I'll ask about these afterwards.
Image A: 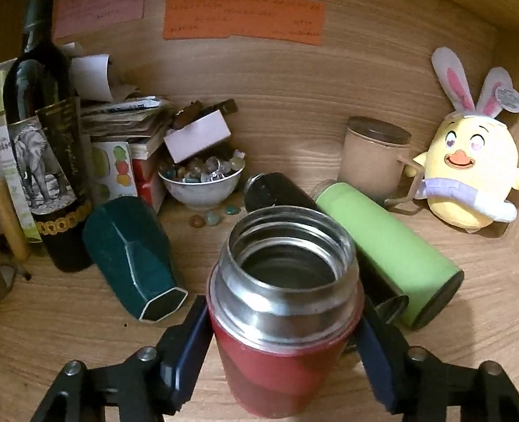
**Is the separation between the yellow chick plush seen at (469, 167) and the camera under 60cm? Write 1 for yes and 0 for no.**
1

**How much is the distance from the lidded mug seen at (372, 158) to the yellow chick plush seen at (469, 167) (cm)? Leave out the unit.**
14.1

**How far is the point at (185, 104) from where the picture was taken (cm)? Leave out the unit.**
34.6

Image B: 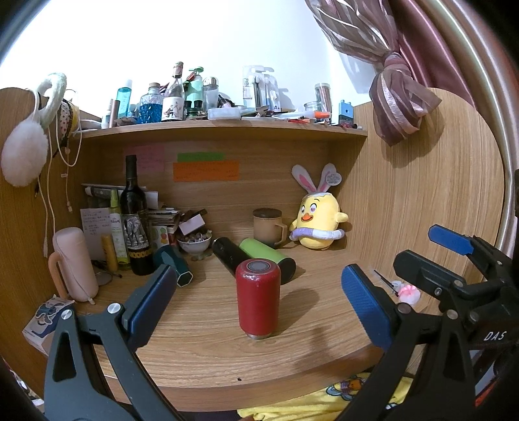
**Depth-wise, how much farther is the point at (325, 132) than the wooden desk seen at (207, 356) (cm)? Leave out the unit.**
22.9

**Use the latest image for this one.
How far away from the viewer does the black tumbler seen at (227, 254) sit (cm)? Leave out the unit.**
46.4

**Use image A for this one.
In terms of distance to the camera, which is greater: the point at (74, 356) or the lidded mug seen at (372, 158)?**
lidded mug seen at (372, 158)

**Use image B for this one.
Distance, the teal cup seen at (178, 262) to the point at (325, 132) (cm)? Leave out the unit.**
46.6

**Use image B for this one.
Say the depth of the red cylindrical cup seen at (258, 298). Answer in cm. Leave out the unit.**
23.9

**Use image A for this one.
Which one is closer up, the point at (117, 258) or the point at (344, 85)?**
point at (117, 258)

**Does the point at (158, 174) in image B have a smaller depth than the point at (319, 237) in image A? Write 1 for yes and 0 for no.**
0

